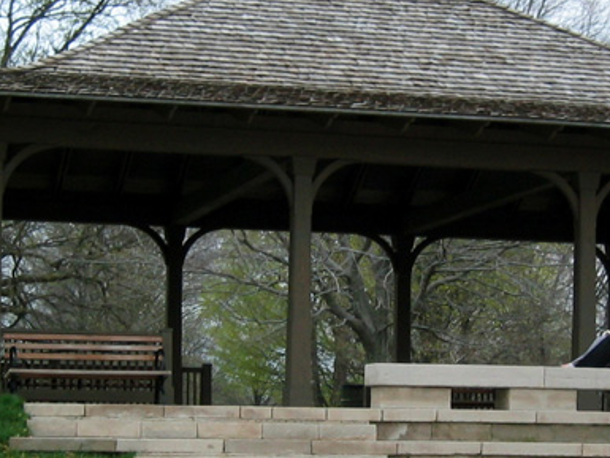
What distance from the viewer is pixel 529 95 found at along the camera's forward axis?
20027 millimetres

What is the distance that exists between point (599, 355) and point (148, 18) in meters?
7.99

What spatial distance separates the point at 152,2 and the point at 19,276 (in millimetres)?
8072

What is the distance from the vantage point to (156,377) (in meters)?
17.5

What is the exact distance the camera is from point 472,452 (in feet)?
50.4

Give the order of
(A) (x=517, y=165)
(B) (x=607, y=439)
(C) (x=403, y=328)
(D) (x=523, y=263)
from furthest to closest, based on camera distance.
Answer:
1. (D) (x=523, y=263)
2. (C) (x=403, y=328)
3. (A) (x=517, y=165)
4. (B) (x=607, y=439)

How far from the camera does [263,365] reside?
43292 millimetres

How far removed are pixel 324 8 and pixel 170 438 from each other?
9490 millimetres

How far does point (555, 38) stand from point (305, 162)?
20.8 ft

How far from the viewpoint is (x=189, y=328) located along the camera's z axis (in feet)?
175

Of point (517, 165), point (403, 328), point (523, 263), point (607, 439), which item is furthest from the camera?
point (523, 263)

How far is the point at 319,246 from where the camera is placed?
3664 centimetres

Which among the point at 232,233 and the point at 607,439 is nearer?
the point at 607,439

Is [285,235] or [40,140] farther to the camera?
[285,235]

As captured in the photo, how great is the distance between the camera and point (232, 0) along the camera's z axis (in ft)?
74.6

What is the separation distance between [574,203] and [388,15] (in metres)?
5.17

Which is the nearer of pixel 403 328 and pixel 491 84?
pixel 491 84

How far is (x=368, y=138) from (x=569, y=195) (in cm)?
280

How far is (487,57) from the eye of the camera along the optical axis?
21846 millimetres

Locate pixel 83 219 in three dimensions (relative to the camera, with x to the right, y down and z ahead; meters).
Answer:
(-3.42, -0.14, 23.94)

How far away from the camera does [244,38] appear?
69.1ft

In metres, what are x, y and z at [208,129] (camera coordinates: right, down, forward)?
(-1.15, -1.18, 18.44)

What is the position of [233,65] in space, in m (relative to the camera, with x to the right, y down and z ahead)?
(-0.90, -2.07, 19.74)
